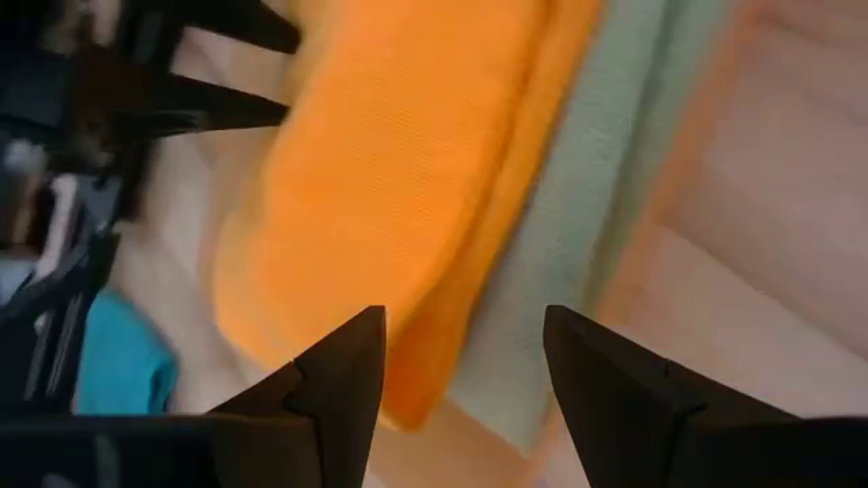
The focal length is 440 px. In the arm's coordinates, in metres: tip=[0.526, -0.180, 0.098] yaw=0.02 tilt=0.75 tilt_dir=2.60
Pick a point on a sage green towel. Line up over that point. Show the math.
Sage green towel: at (596, 232)
Spot straight below the gripper: (586, 296)
Offset right in the picture: about 0.004 m
Offset up in the picture: about 0.025 m
Picture right, in the arm's axes = (cos(yaw), sin(yaw)) = (cos(0.02), sin(0.02)) = (1.000, 0.020)
Picture up, in the arm's axes = (-sin(yaw), cos(yaw)) = (-0.020, 1.000)
Move = offset right * picture right + offset up * picture up = 0.004 * (1.000, 0.020) + 0.025 * (-0.020, 1.000) = (0.004, 0.025) m
New position = tip + move = (0.526, -0.180) + (0.004, 0.025) = (0.530, -0.155) m
Distance to move = sqrt(0.004^2 + 0.025^2) = 0.025 m
Lined up before moving (within 0.02 m)? 0.025 >= 0.02, so no
